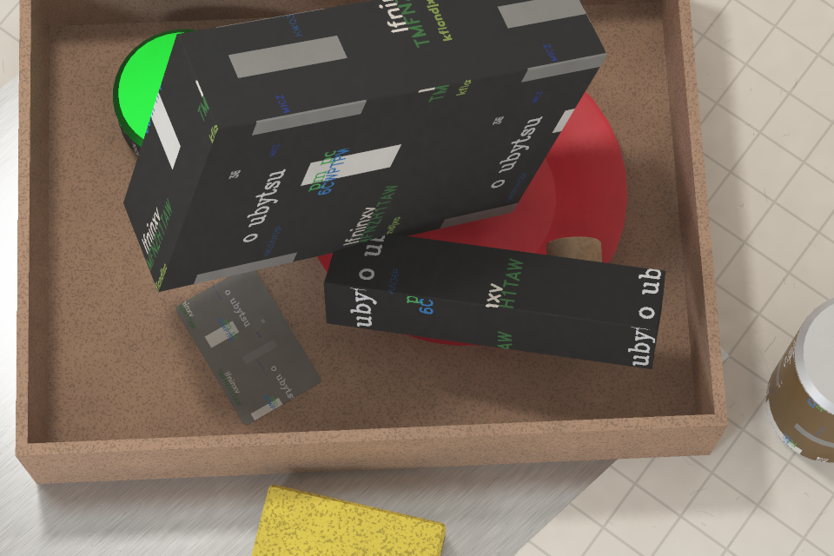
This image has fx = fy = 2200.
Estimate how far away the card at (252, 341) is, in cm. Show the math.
Actual size ≈ 5.3 cm
Edge pixels: (210, 367), (286, 321)
Apparent size = √((286 − 210)² + (367 − 321)²) = 89 px
Distance from the camera = focal length × actual size ÷ apparent size = 2200 × 5.3 ÷ 89 = 131.0 cm
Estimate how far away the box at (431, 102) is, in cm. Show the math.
Actual size ≈ 26.1 cm
Edge pixels: (134, 170), (600, 65)
Apparent size = √((600 − 134)² + (170 − 65)²) = 478 px
Distance from the camera = focal length × actual size ÷ apparent size = 2200 × 26.1 ÷ 478 = 120.1 cm
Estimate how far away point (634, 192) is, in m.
1.355
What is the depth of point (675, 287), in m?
1.337
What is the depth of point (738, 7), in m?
1.397
